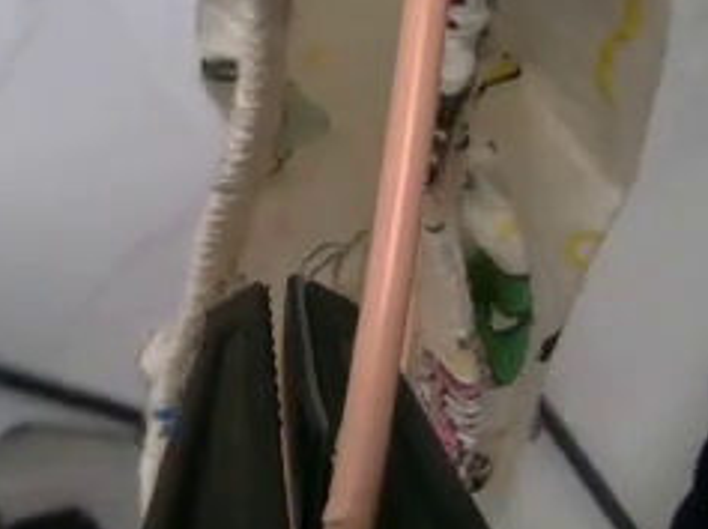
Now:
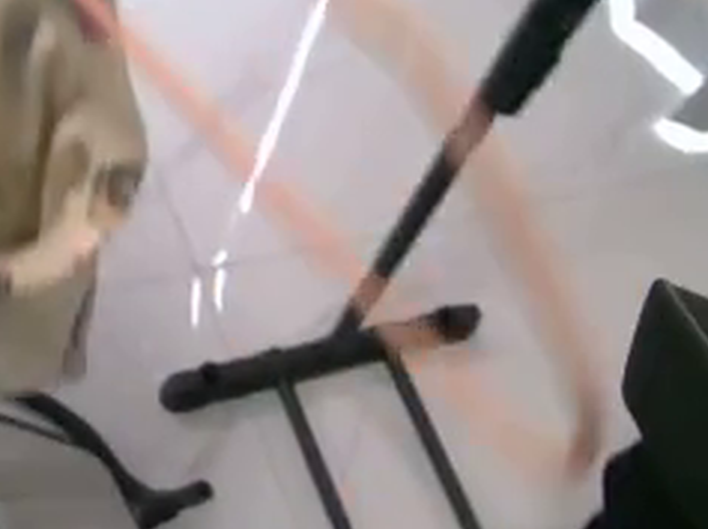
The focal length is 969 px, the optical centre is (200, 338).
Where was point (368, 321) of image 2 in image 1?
hidden
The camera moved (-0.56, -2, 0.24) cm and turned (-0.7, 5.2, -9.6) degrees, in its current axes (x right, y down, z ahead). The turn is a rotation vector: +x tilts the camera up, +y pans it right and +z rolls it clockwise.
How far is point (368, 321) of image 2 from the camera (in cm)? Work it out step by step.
Match in image 1: hidden, so can't triangulate
Estimated depth ~ 120.5 cm
